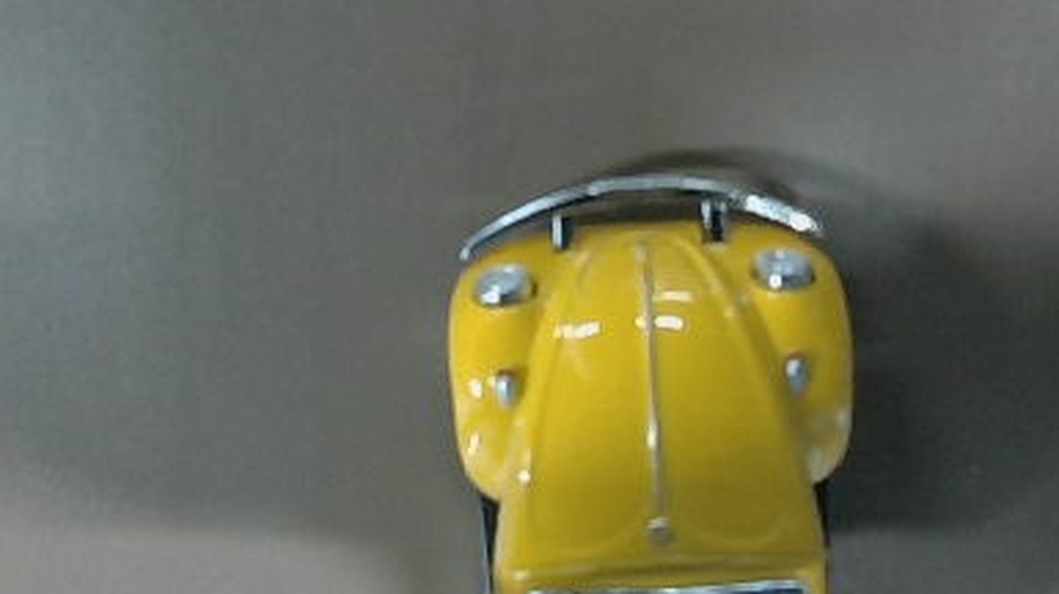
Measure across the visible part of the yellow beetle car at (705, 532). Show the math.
Real size ~ 3.6 cm
Opposite edges: (488, 532), (826, 532)
Size in pixels = 826 - 488 = 338 px
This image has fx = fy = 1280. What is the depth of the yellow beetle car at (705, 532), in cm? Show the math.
Depth = focal length * real size / size in pixels = 1280 * 3.6 / 338 = 13.6 cm
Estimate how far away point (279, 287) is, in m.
0.170
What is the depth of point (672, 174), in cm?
16.5
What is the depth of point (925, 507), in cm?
17.5
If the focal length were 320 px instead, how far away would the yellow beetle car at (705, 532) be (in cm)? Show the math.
Depth = focal length * real size / size in pixels = 320 * 3.6 / 338 = 3.4 cm
